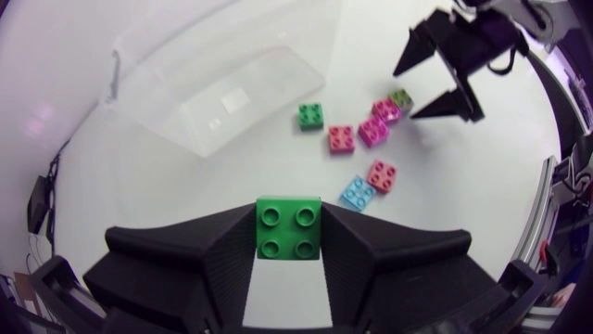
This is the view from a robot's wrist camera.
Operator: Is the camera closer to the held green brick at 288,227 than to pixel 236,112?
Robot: yep
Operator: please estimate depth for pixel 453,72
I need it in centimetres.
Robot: Somewhere near 18.2 cm.
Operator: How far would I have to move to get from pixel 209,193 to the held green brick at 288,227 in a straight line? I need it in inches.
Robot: My estimate is 8.1 in.
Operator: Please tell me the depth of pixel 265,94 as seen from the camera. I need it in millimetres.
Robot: The depth is 260 mm.
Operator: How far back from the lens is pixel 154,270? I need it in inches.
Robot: It's about 1.4 in away.
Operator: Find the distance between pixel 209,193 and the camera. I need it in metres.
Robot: The depth is 0.271 m.
